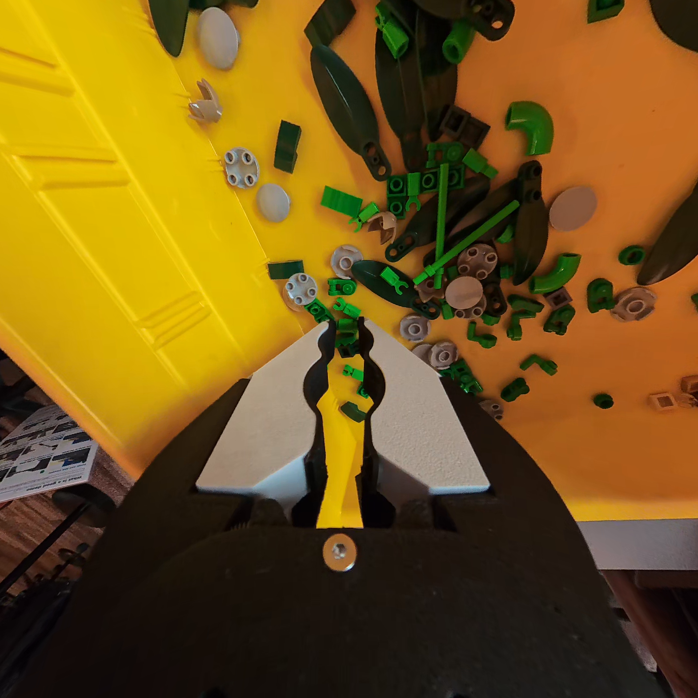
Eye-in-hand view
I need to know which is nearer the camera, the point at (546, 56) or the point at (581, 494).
The point at (546, 56).
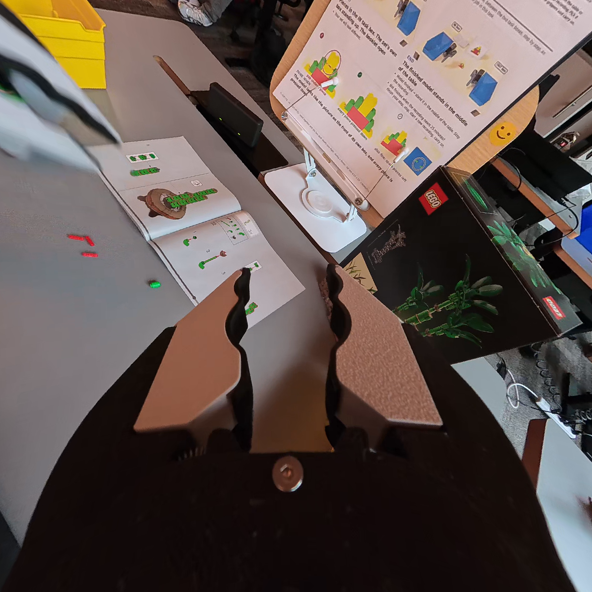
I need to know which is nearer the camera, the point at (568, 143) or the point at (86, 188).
The point at (86, 188).
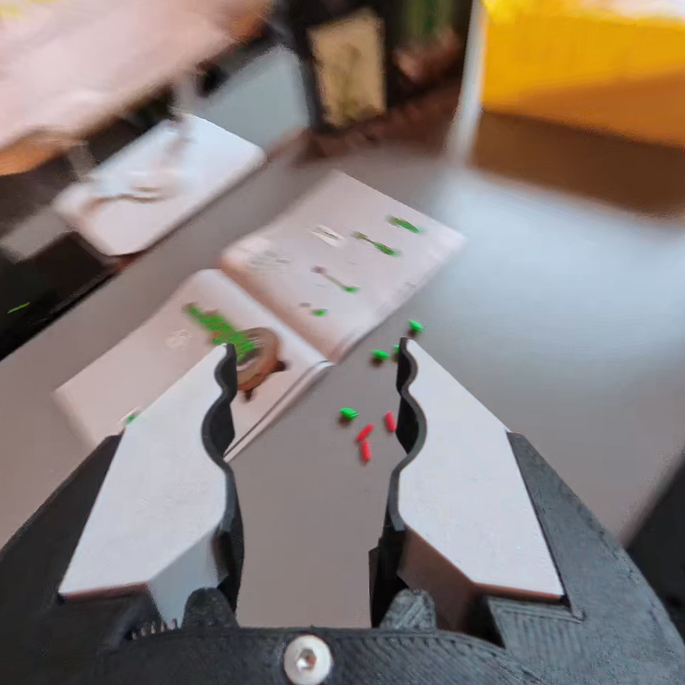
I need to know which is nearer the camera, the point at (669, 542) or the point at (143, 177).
The point at (669, 542).
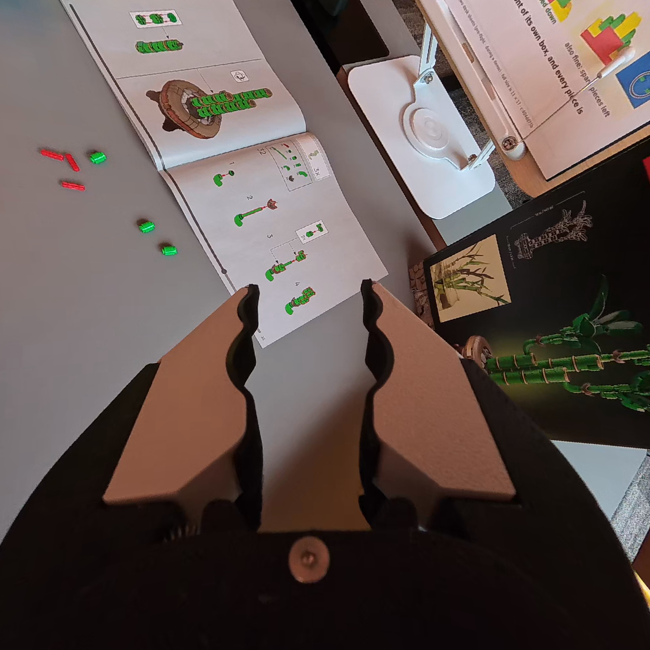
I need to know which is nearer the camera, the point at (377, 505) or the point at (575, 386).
The point at (575, 386).
